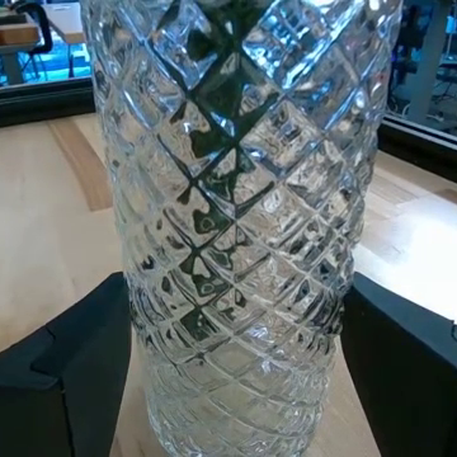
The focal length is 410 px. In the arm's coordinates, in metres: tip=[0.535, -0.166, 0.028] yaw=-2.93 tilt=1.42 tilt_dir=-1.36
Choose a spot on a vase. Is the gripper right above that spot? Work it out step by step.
Vase: at (240, 83)
Spot straight below the gripper: (243, 400)
Gap right in the picture ≈ -0.004 m
Gap up in the picture ≈ -0.023 m (as if seen from straight overhead; perspective puts the point's pixel above the landing spot)
Picture right, in the arm's axes = (cos(yaw), sin(yaw)) = (cos(-2.93), sin(-2.93)) = (-0.978, -0.210)
Picture up, in the arm's axes = (-sin(yaw), cos(yaw)) = (0.210, -0.978)
Move = gap right × picture right + gap up × picture up = -0.004 × (-0.978, -0.210) + (-0.023) × (0.210, -0.978) = (-0.001, 0.023) m
Target = tip + move = (0.535, -0.166) + (-0.001, 0.023) = (0.534, -0.143) m
Distance to move = √((-0.001)² + 0.023²) = 0.023 m
Lined up (within 0.02 m)? 0.023 ≥ 0.02, so no
